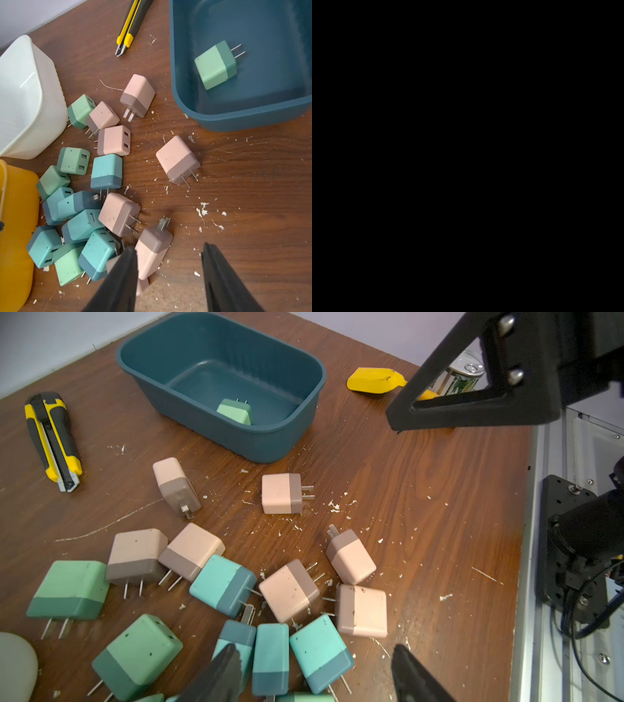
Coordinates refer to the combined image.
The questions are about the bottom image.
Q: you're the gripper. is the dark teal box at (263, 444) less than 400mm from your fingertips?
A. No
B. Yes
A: B
